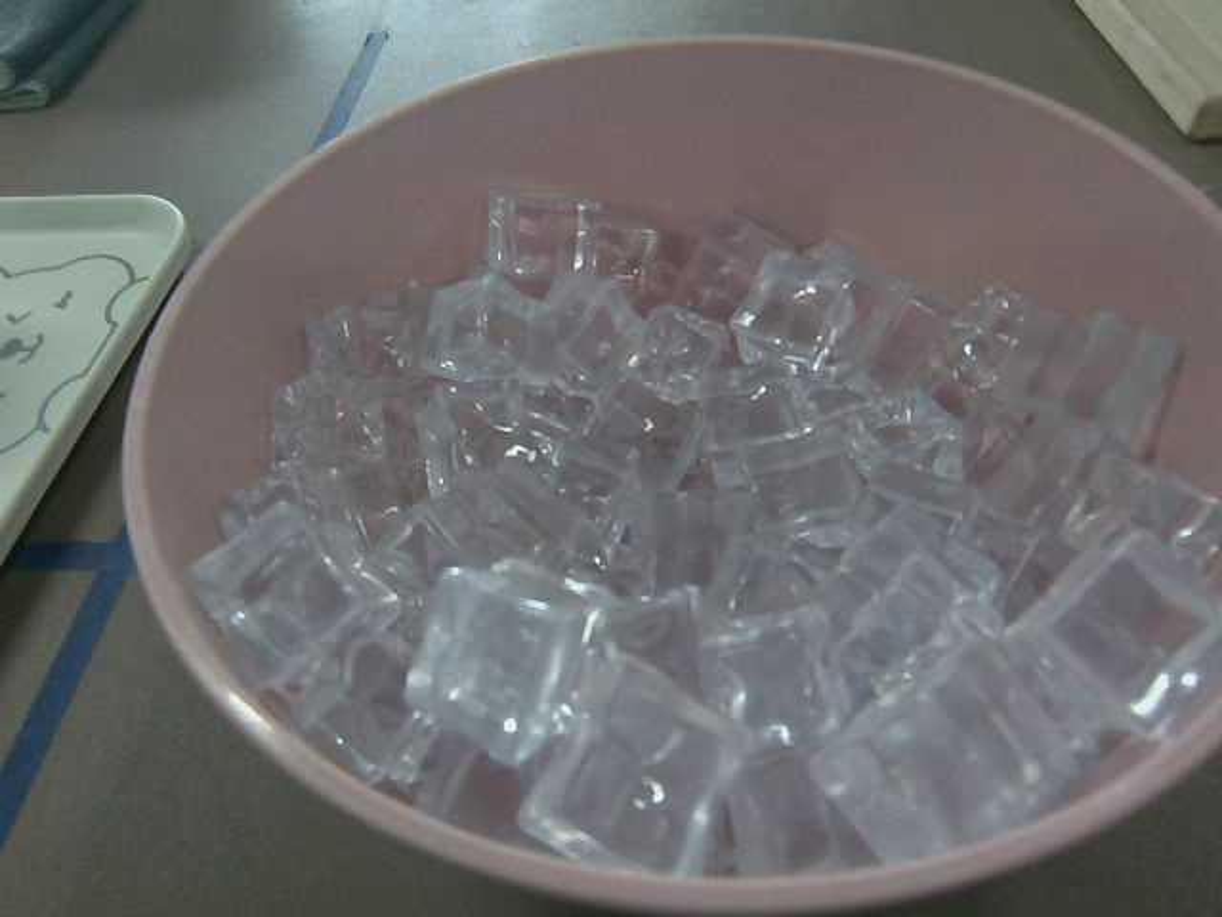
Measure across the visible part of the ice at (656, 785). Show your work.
True size ≈ 2.3 cm
Opposite edges: (563, 739), (713, 814)
Apparent size = √((713 − 563)² + (814 − 739)²) = 168 px
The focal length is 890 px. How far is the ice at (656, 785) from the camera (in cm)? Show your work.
Distance from the camera = focal length × true size / apparent size = 890 × 2.3 / 168 = 12.2 cm
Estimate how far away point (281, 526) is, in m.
0.15
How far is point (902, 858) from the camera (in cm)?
12.2
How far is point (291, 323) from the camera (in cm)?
19.7
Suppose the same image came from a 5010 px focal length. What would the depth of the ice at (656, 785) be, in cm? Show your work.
Distance from the camera = focal length × true size / apparent size = 5010 × 2.3 / 168 = 68.6 cm
